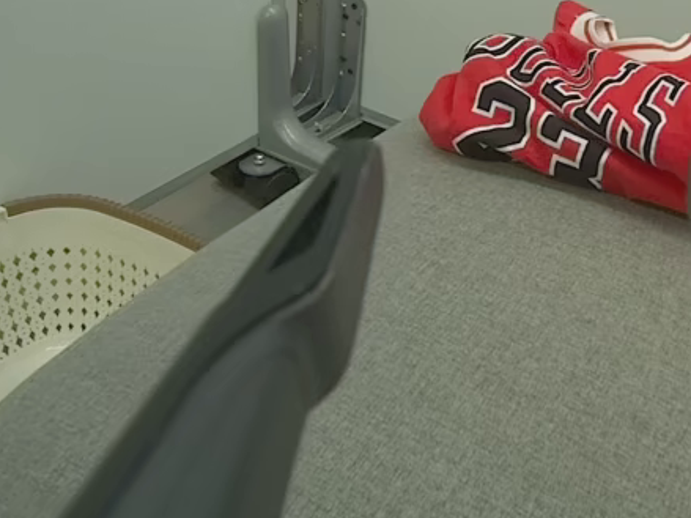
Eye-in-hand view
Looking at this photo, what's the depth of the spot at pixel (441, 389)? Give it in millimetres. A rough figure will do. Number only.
284
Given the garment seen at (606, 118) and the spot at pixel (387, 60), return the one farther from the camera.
spot at pixel (387, 60)
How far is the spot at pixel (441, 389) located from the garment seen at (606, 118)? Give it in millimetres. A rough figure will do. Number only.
156
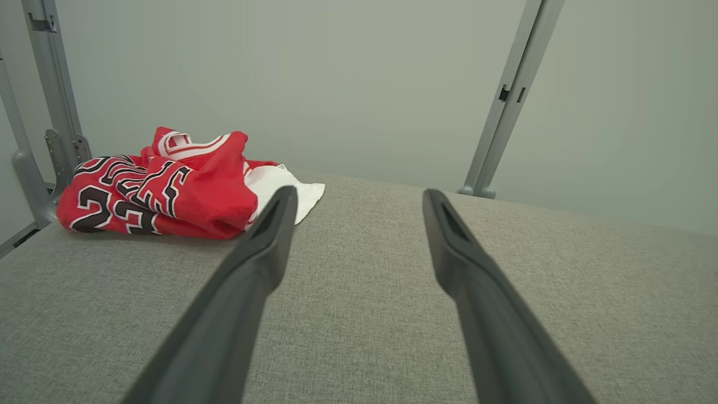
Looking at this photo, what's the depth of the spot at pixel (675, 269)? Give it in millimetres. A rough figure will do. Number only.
376
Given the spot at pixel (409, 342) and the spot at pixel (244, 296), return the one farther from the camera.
spot at pixel (409, 342)
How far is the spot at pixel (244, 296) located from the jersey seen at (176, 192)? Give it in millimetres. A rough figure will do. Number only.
232
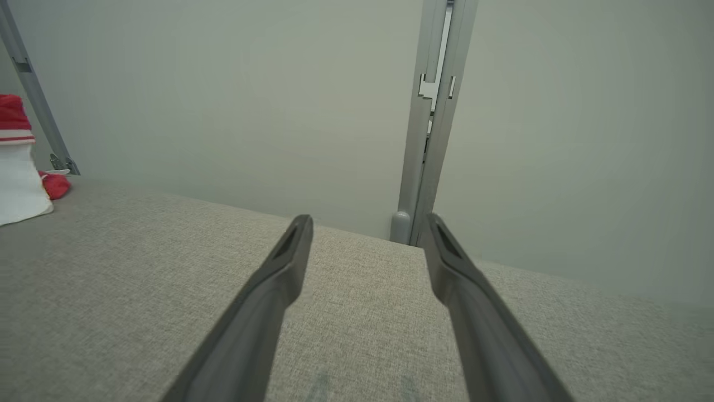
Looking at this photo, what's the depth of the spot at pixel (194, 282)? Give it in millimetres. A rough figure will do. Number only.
198
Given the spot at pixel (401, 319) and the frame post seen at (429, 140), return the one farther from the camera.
frame post seen at (429, 140)
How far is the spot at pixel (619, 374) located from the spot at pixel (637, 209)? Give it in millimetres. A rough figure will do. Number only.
397
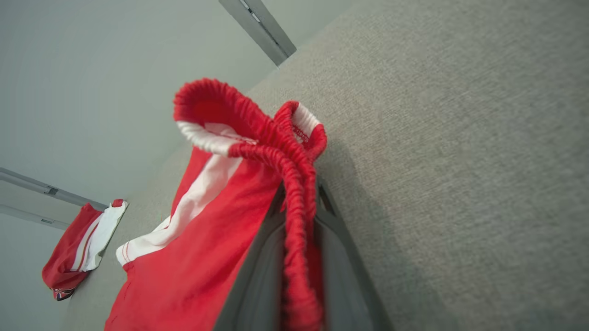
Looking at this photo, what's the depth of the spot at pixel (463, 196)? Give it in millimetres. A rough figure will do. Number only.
105
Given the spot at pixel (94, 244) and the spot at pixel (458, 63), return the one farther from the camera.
spot at pixel (94, 244)
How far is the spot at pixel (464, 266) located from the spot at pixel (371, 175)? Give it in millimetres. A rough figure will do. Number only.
62
